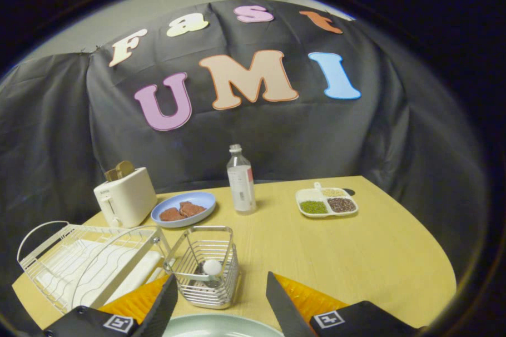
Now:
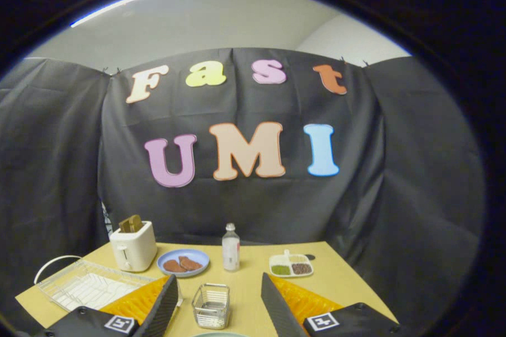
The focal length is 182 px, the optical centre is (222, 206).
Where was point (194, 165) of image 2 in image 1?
[189, 101]
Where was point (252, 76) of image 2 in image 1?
[237, 18]
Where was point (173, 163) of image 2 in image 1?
[166, 105]
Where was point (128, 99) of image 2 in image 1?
[111, 63]
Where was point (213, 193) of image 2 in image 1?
[217, 128]
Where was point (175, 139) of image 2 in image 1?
[164, 81]
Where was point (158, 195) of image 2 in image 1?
[156, 143]
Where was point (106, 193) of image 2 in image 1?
[102, 154]
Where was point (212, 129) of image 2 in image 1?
[202, 62]
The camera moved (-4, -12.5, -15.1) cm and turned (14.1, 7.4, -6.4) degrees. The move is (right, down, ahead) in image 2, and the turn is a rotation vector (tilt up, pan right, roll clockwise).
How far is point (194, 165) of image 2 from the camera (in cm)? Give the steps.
In image 1: (189, 101)
Lens distortion: too large to triangulate
Estimated depth: about 89.2 cm
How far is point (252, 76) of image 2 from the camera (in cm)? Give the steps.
In image 1: (237, 18)
Lens distortion: too large to triangulate
Estimated depth: about 73.8 cm
